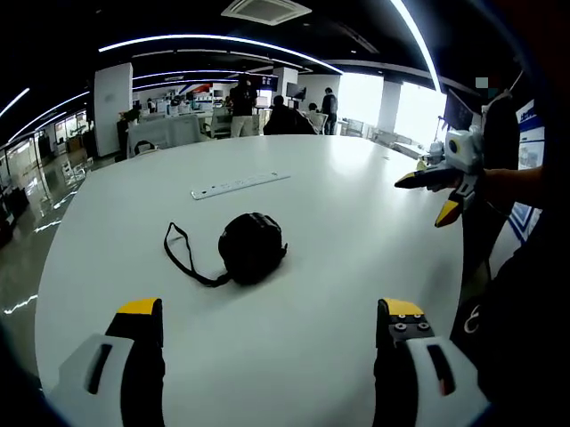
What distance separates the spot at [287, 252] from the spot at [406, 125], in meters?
5.72
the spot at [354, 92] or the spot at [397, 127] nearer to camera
spot at [397, 127]
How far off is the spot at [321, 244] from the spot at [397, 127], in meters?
5.69
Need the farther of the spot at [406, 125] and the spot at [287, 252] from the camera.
spot at [406, 125]
